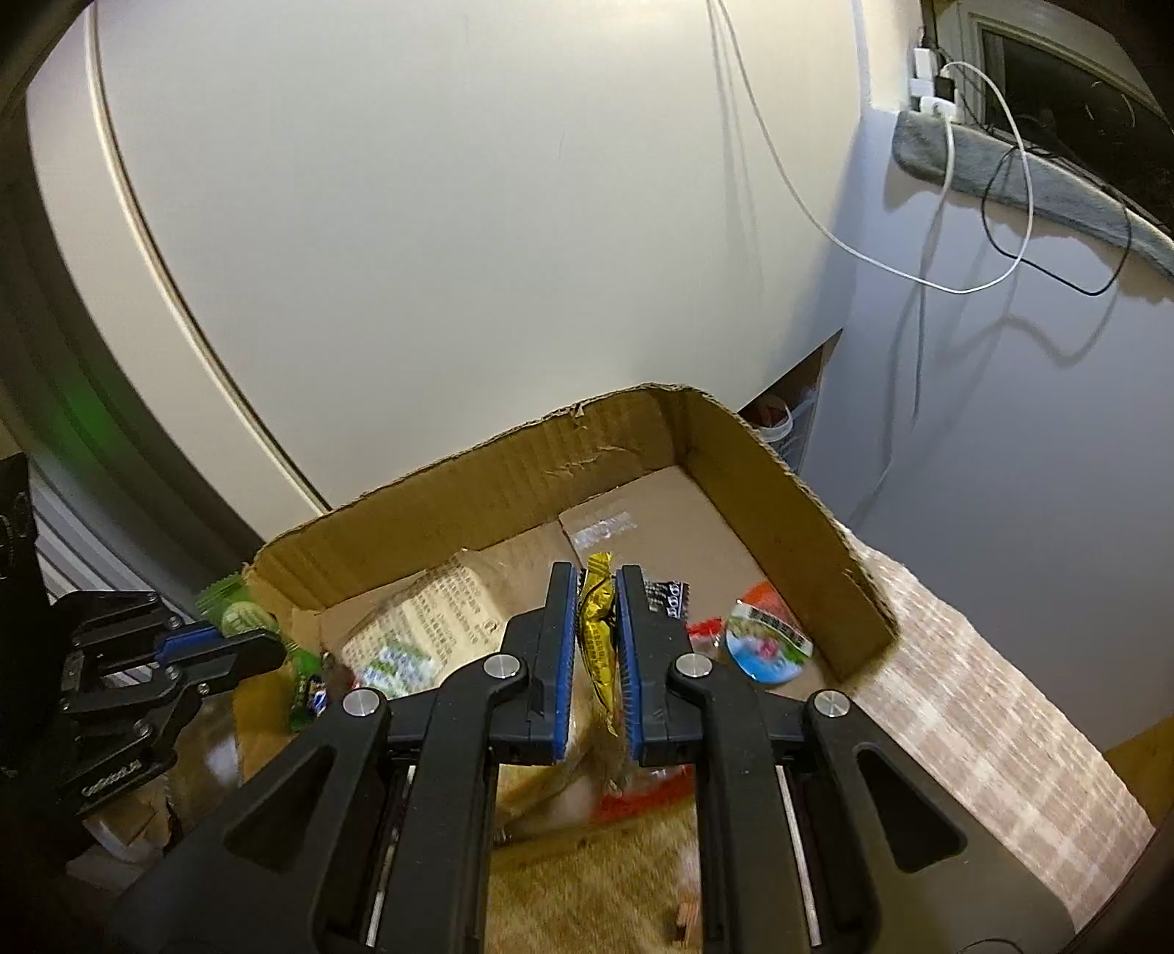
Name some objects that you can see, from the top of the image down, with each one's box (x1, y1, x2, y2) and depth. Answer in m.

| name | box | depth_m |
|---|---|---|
| cardboard box | [234, 385, 895, 778] | 0.233 |
| white plastic bucket | [756, 393, 794, 454] | 0.623 |
| black snack packet | [645, 580, 689, 622] | 0.196 |

